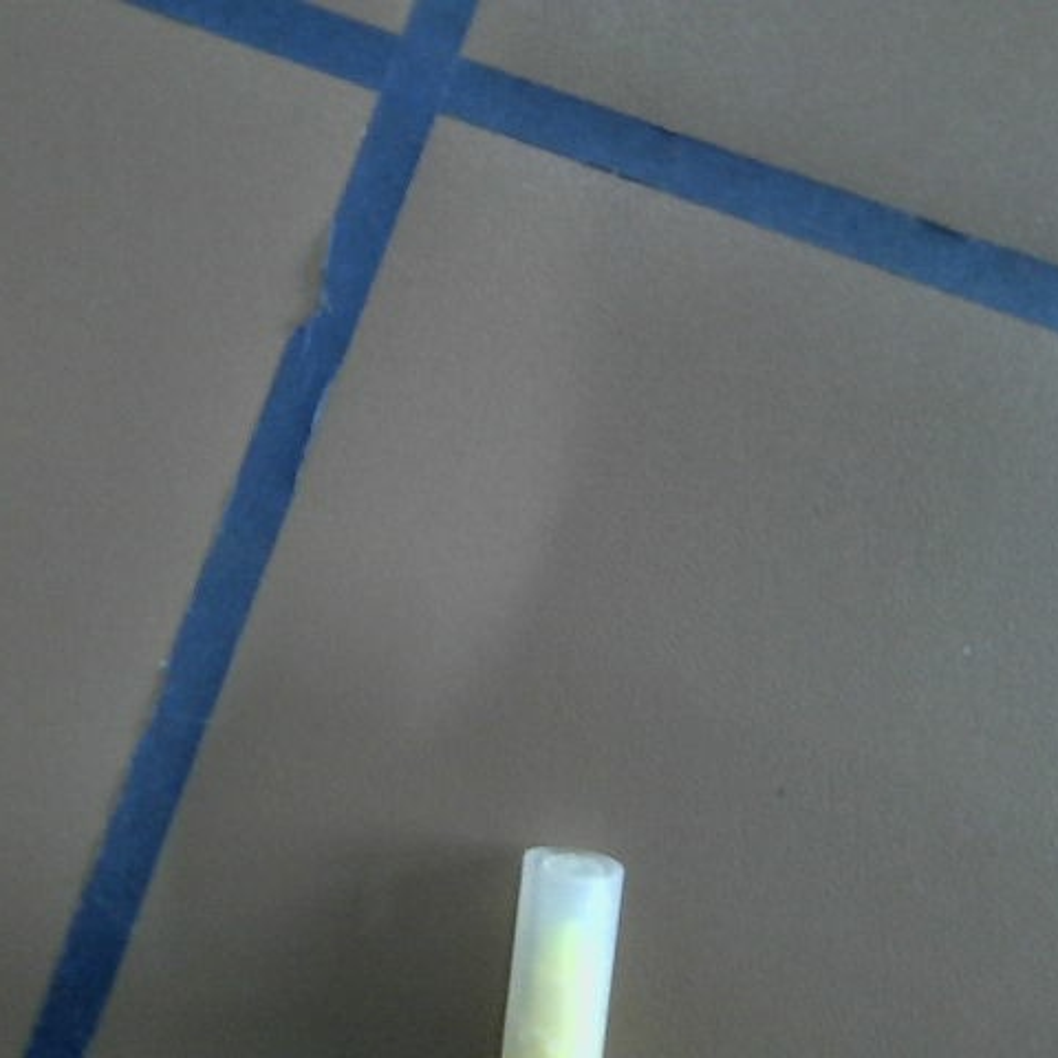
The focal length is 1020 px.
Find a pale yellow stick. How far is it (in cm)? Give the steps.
Position in the image: (567, 951)
Opposite edges: (511, 950), (614, 962)
Apparent size = sqrt((614 - 511)^2 + (962 - 950)^2) = 104 px
Real size: about 1.6 cm
Distance from the camera = focal length * real size / apparent size = 1020 * 1.6 / 104 = 15.7 cm
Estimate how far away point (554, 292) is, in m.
0.169
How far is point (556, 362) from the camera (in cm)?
16.9
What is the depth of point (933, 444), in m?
0.167
